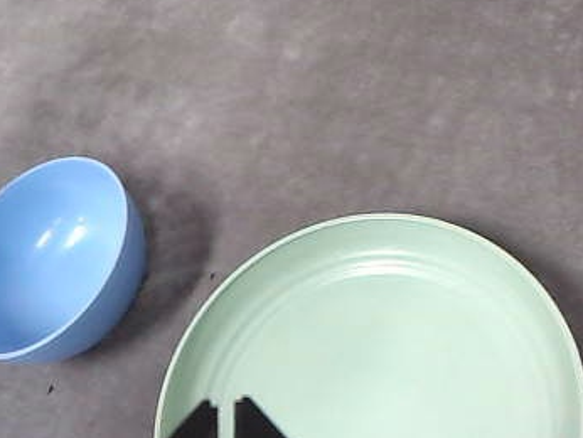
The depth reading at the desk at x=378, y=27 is 49.6 cm.
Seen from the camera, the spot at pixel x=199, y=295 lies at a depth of 44.2 cm.
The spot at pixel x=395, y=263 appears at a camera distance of 39.4 cm.
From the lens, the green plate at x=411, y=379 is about 36.5 cm away.
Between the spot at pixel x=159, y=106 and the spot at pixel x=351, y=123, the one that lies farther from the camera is the spot at pixel x=159, y=106.
